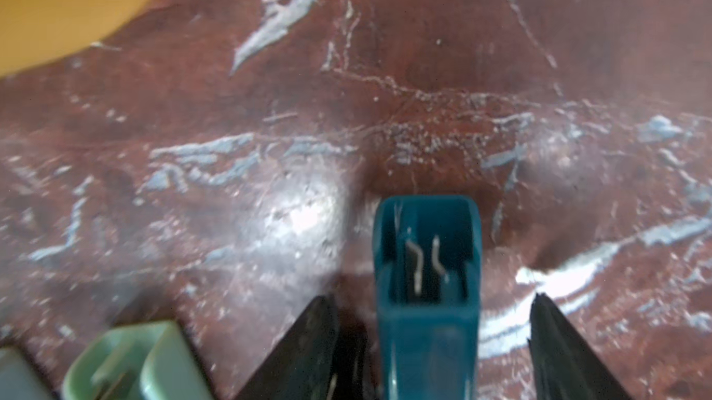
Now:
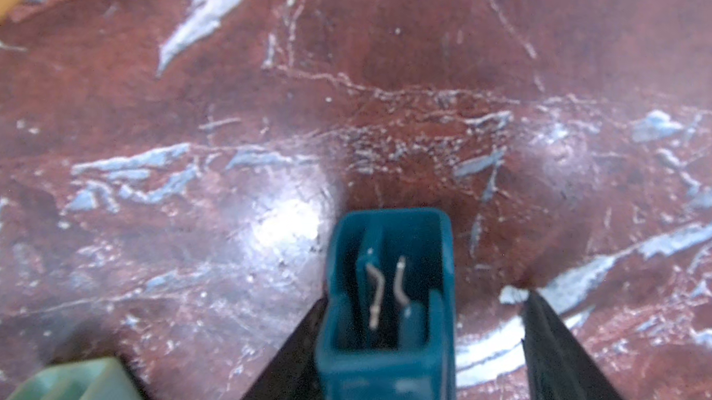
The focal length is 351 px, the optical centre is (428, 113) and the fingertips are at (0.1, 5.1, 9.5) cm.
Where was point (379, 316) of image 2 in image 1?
[422, 281]
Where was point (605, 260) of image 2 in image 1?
[610, 247]
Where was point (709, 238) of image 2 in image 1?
[703, 230]
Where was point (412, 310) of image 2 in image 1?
[450, 277]
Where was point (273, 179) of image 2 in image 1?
[323, 166]
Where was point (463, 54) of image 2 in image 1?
[494, 62]
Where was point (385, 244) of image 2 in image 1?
[419, 225]
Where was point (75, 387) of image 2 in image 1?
[138, 347]
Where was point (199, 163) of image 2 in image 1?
[260, 151]
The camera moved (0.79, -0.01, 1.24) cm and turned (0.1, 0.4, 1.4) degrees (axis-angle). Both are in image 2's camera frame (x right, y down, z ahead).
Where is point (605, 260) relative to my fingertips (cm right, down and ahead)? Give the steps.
In image 1: (610, 247)
Lens distortion: small
Without the rotation = (610, 247) rotated by (-0.1, -0.4, -1.4) degrees = (610, 243)
Shift in y = 243 − 260 = -17 px
Pixels from centre = 243 − 113 = 130 px
Depth = (focal length × move down − pixels from centre × move ahead) / shift = (351 × (-0.01) − 130 × 1.24) / (-17) = (-3.51 − 161.2) / (-17) = -164.71 / (-17) = 9.7 cm
Right of the camera ≈ 4.9 cm
Down from the camera ≈ 3.8 cm
From the fingertips = (right, down, depth) − fingertips = (4.9, 3.8, 9.7) − (0.1, 5.1, 9.5) = (4.8, -1.3, 0.2) cm
Would closing now pinch that exact spot? maybe
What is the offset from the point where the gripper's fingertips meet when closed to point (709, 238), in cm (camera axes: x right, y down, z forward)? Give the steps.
In image 1: (703, 230)
Lens distortion: small
Without the rotation = (703, 230) rotated by (-0.1, -0.4, -1.4) degrees = (702, 223)
Shift in y = 223 − 238 = -15 px
Pixels from centre = 223 − 113 = 110 px
Depth = (focal length × move down − pixels from centre × move ahead) / shift = (351 × (-0.01) − 110 × 1.24) / (-15) = (-3.51 − 136.4) / (-15) = -139.91 / (-15) = 9.3 cm
Right of the camera ≈ 7.5 cm
Down from the camera ≈ 3.1 cm
From the fingertips = (right, down, depth) − fingertips = (7.5, 3.1, 9.3) − (0.1, 5.1, 9.5) = (7.4, -2.0, -0.2) cm
Would closing now pinch that exact spot? no
